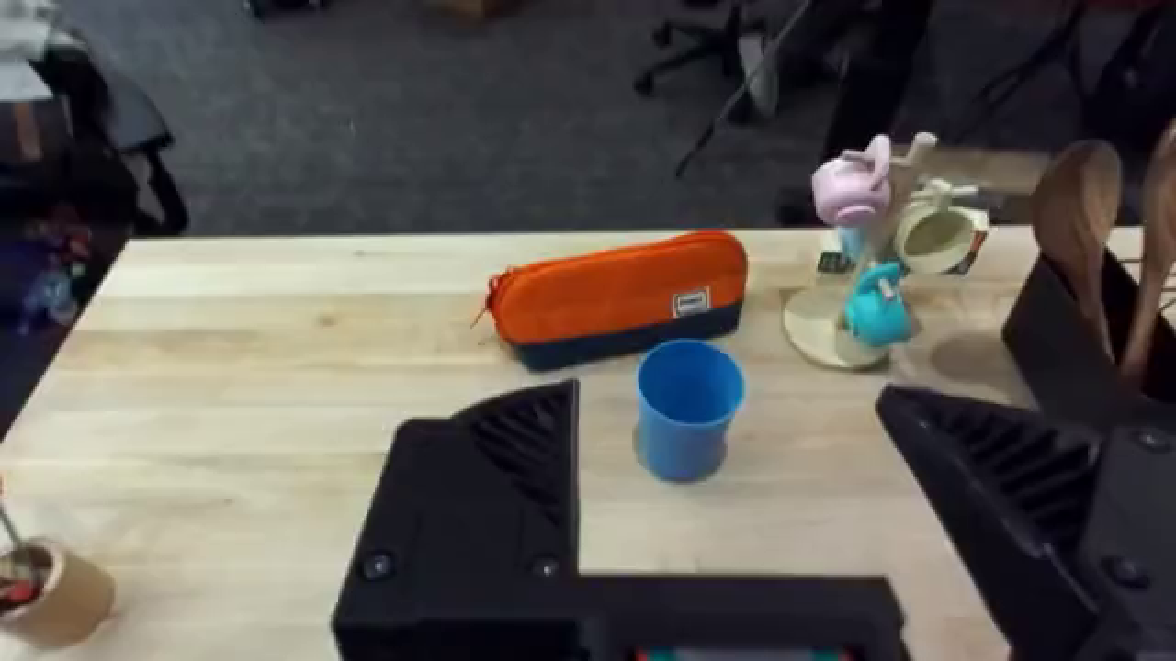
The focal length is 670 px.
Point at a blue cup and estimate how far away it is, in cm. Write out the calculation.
Position in the image: (688, 375)
Endpoints: (690, 340), (690, 480)
Size in the image = 480 - 340 = 140 px
Real size ≈ 10.6 cm
Distance = focal length * real size / size in the image = 670 * 10.6 / 140 = 50.7 cm
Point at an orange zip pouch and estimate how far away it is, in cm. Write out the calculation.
Position in the image: (581, 309)
Endpoints: (497, 325), (747, 274)
Size in the image = sqrt((747 - 497)^2 + (325 - 274)^2) = 255 px
Real size ≈ 22.6 cm
Distance = focal length * real size / size in the image = 670 * 22.6 / 255 = 59.4 cm
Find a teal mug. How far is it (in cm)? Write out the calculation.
Position in the image: (879, 324)
Endpoints: (869, 270), (883, 346)
Size in the image = sqrt((883 - 869)^2 + (346 - 270)^2) = 77 px
Real size ≈ 6.6 cm
Distance = focal length * real size / size in the image = 670 * 6.6 / 77 = 57.4 cm
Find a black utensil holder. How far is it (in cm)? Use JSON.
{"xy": [1085, 393], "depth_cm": 48.6}
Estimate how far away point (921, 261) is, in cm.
55.1
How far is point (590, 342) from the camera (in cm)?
59.0
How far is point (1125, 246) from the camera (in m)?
0.653
